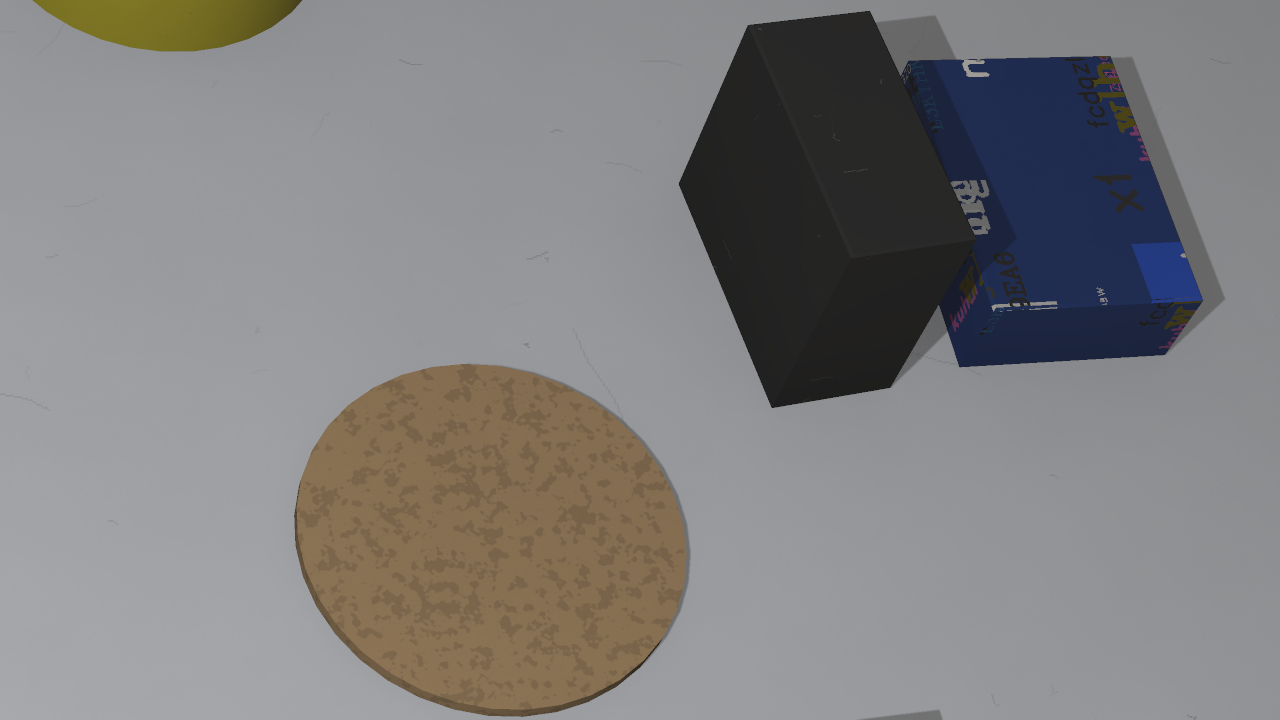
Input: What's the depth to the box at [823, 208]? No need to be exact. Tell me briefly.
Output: Depth: 802mm.
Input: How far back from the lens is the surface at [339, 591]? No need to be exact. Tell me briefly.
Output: Approximately 780mm.
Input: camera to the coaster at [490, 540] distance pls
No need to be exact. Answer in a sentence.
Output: Its depth is about 799mm.
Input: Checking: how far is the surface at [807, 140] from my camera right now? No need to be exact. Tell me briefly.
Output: Approximately 809mm.
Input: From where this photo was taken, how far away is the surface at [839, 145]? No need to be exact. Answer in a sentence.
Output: I'd say 811mm.
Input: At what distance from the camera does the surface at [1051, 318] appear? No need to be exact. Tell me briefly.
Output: Maybe 862mm.
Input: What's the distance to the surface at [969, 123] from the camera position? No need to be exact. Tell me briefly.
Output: Roughly 888mm from the viewpoint.
